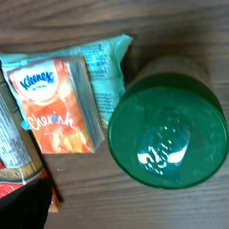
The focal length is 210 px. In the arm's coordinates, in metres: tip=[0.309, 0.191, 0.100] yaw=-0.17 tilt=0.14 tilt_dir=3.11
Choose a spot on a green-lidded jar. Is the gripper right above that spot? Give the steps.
Green-lidded jar: pixel (166, 130)
Where the gripper would land: (149, 158)
Gap right in the picture: about 0.008 m
Gap up in the picture: about 0.019 m
Picture right, in the arm's axes = (cos(yaw), sin(yaw)) = (cos(-0.17), sin(-0.17)) = (0.986, -0.169)
Picture up, in the arm's axes = (-sin(yaw), cos(yaw)) = (0.169, 0.986)
Move = gap right * picture right + gap up * picture up = 0.008 * (0.986, -0.169) + 0.019 * (0.169, 0.986) = (0.011, 0.017) m
Goal = tip + move = (0.309, 0.191) + (0.011, 0.017) = (0.320, 0.208) m
Distance to move = sqrt(0.011^2 + 0.017^2) = 0.02025 m
Lined up (within 0.02 m)? 0.02025 >= 0.02, so no
